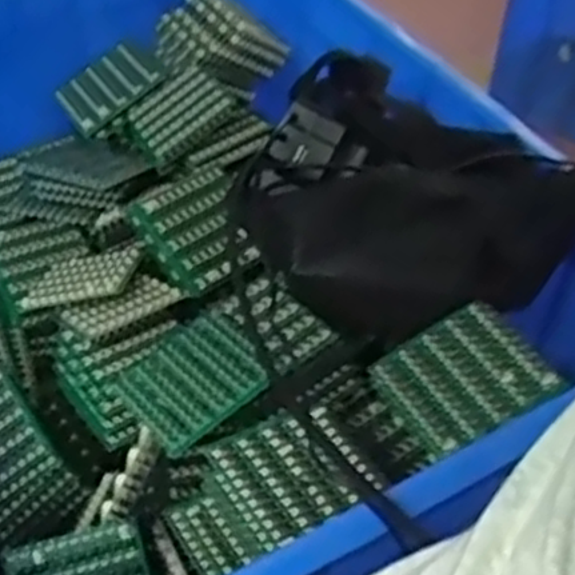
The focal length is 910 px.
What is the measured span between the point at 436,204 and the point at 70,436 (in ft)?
1.16

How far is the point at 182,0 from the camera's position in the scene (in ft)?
2.93

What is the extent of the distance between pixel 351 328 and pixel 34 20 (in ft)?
1.52

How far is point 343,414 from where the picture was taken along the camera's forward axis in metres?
0.63

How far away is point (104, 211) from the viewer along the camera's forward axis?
0.77 meters

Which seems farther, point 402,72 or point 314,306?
point 402,72

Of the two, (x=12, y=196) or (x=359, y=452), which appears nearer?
(x=359, y=452)

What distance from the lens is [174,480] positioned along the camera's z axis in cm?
61.7

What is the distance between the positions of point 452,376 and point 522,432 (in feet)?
0.30

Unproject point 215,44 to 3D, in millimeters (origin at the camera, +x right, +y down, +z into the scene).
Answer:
(-65, -217, 839)

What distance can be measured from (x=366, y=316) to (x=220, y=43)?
34.2 cm

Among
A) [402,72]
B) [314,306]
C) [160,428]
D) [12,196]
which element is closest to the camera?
[160,428]

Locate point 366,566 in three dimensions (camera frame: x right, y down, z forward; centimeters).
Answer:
(4.0, 14.2, 45.8)

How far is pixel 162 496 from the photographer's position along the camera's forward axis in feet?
2.03

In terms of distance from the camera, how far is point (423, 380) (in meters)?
0.56

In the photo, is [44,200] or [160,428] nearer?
[160,428]

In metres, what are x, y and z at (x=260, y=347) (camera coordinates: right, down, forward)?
(-0.017, 0.038, 0.567)

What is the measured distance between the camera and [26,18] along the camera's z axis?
0.87 metres

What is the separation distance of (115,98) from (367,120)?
0.32 metres

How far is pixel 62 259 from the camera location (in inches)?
29.66

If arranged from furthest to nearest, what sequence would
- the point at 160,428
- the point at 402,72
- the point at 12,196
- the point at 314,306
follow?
the point at 12,196, the point at 402,72, the point at 314,306, the point at 160,428

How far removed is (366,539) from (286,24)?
1.876 ft

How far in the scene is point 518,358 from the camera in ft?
1.84
